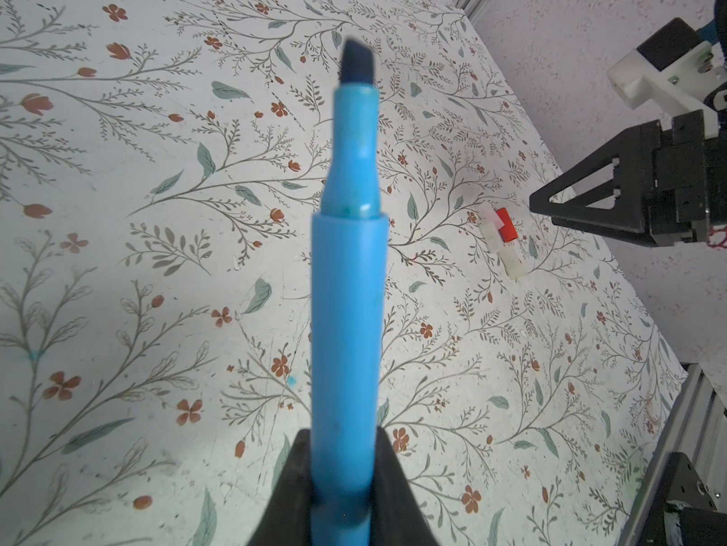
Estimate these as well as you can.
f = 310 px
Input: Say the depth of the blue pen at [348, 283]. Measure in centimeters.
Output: I'd say 5.5 centimeters.
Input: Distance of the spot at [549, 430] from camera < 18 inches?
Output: yes
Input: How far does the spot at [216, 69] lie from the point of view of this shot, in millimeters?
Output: About 265 millimeters.
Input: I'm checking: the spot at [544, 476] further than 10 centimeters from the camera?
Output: yes
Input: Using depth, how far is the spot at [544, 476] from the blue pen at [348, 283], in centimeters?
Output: I get 33.4 centimeters.
